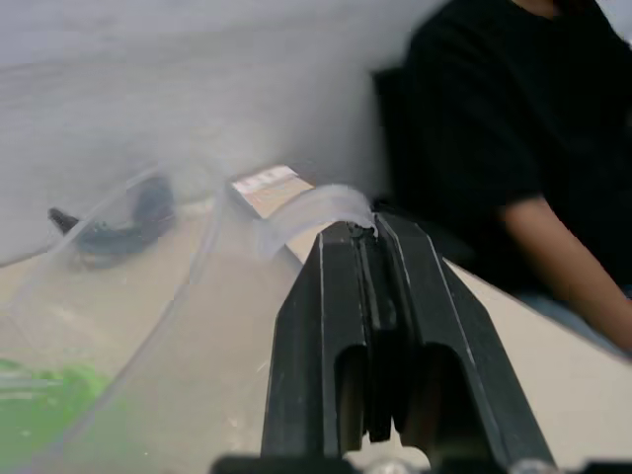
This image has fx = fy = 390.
what is the distance from camera to point (352, 133) minus the distance to point (415, 309) 70.6 cm
what is distance of point (561, 222) to the camera 57.9 cm
What's the camera's distance to point (319, 248)? 7.2 cm
Give me the direct distance from point (415, 309) to point (429, 245). 1.6 cm
Camera-to-point (324, 266) range? 6.8 cm
What is the distance between the camera and point (360, 316)? 6.1 cm
Depth estimate for point (429, 245), please. 7.2 cm
how far is it point (360, 316) to point (324, 266) 1.2 cm
